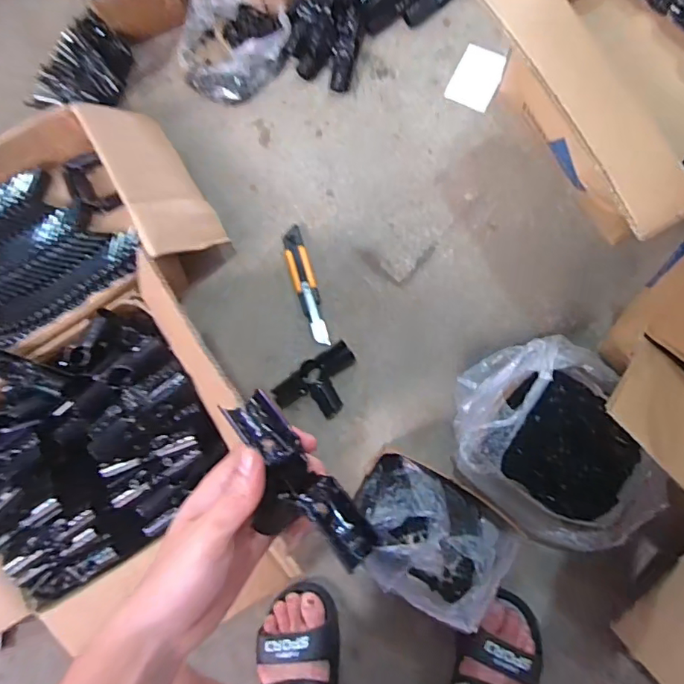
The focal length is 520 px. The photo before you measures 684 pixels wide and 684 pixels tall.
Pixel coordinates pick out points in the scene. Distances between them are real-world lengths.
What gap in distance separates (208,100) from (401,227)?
0.388 m

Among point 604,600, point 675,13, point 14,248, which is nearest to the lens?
point 675,13

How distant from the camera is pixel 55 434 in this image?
0.646 m

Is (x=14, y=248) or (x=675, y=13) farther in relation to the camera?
(x=14, y=248)

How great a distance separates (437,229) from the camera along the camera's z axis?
79.0 cm

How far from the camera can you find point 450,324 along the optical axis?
758 mm

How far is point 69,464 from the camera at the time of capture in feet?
2.071

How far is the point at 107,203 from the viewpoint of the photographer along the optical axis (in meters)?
0.797

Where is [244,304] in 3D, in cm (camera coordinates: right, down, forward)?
(-15.0, -5.8, 78.9)

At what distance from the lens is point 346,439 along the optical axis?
0.762 m

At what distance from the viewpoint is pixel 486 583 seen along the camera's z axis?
642mm

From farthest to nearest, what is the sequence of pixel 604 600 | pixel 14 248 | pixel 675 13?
pixel 14 248
pixel 604 600
pixel 675 13

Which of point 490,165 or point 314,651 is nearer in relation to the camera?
point 314,651

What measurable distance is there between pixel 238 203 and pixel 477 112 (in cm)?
40.4

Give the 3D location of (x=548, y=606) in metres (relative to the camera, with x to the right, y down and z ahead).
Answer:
(0.279, 0.358, 0.704)

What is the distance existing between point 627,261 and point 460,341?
26.6 centimetres

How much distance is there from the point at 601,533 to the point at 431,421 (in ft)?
0.829

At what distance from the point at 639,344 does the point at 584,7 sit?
0.424 m

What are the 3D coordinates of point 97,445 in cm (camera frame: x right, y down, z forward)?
(-28.2, 12.0, 59.7)

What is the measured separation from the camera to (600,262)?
0.758 metres

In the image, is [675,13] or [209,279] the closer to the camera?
[675,13]

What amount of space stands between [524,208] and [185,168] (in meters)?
0.529

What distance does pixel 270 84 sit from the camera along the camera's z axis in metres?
0.845
